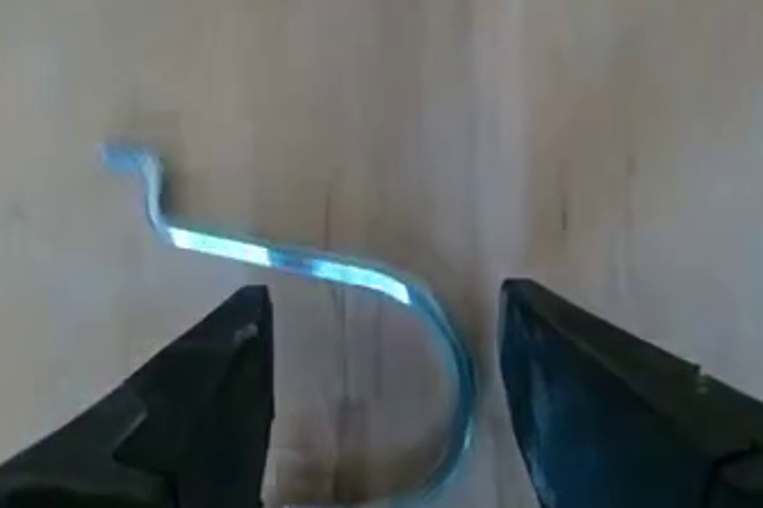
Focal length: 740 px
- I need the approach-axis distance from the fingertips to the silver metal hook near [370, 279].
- ~0.6 centimeters
